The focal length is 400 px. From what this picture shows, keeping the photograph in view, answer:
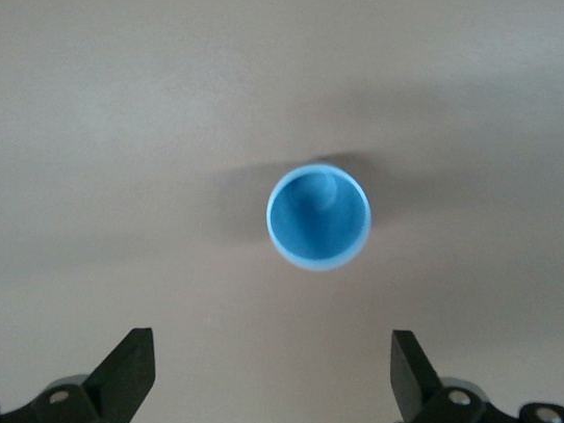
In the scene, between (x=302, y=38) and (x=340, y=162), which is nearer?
(x=302, y=38)

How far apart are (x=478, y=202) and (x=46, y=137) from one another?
16.84 inches

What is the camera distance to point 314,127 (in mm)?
382

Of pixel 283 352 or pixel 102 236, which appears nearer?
pixel 102 236

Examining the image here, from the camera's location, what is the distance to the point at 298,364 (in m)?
0.449

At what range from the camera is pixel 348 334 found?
17.25 inches

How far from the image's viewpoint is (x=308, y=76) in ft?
1.214

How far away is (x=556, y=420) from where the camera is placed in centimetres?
9.3

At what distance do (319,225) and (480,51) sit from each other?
22.0cm

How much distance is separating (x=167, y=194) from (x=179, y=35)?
15.0cm

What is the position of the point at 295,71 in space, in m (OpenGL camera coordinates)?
(0.012, 0.130, -0.369)

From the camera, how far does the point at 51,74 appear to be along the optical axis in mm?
376

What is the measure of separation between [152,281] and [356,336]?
22.5 centimetres

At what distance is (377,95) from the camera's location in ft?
1.222

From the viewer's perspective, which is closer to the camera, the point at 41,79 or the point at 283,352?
the point at 41,79

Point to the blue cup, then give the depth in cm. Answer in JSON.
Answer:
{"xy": [318, 219], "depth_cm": 40.3}

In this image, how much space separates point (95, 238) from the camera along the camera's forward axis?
1.369 feet

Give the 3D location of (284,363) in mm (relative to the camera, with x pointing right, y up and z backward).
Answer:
(3, -168, -449)
